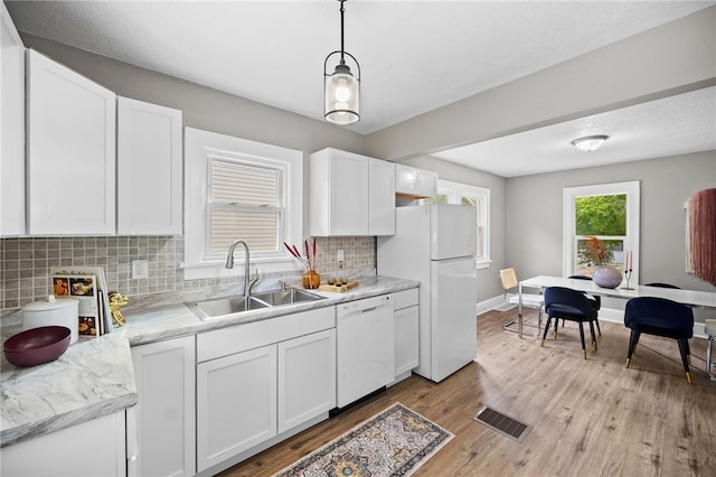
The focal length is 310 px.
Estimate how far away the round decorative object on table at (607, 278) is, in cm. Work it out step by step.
Edge pixels: (591, 277), (622, 277)
Real size ≈ 35.7 cm
Size in the image = 622 − 591 = 31 px
Depth = focal length × real size / size in the image = 310 × 35.7 / 31 = 357.0 cm
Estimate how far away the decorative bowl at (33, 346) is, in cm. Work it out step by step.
Edge pixels: (3, 353), (71, 339)
Real size ≈ 27.5 cm
Size in the image = √((71 − 3)² + (353 − 339)²) = 69 px
Depth = focal length × real size / size in the image = 310 × 27.5 / 69 = 123.6 cm
